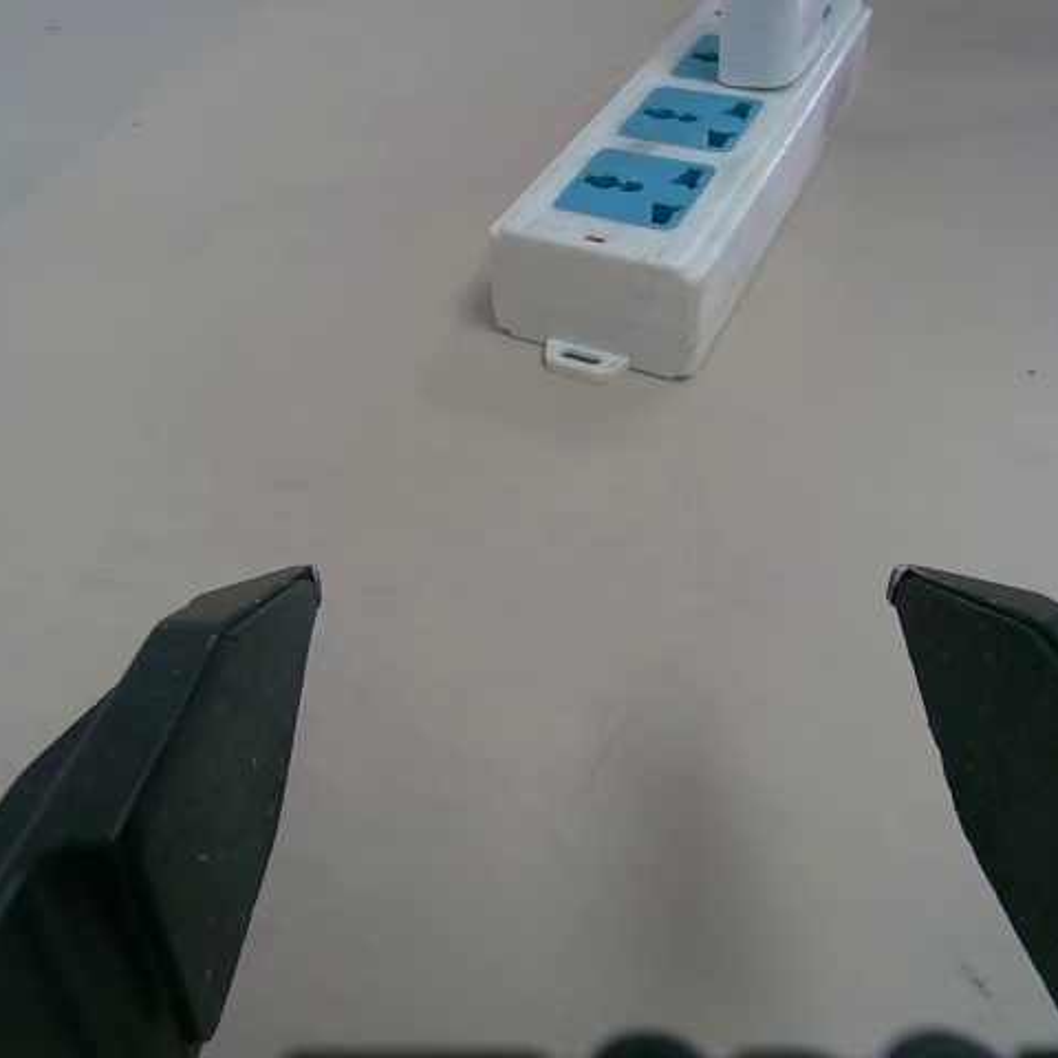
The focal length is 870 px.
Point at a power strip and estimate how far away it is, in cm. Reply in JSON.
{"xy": [677, 195], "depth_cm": 21.4}
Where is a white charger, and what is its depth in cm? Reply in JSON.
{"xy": [776, 36], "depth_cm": 23.2}
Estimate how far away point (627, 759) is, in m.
0.156
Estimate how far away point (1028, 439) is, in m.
0.202
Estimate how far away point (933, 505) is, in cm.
19.0
